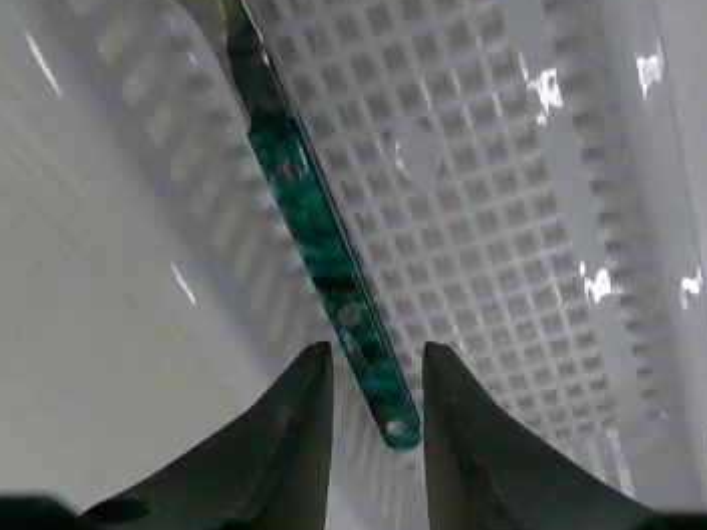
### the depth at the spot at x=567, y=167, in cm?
around 18.8 cm

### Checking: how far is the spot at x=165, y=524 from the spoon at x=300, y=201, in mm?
around 125 mm

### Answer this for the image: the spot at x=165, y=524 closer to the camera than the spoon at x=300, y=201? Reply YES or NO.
YES

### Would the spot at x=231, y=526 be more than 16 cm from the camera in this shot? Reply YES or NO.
NO

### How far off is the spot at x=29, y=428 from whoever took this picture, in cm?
around 26.0 cm

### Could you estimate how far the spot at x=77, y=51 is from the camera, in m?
around 0.183 m

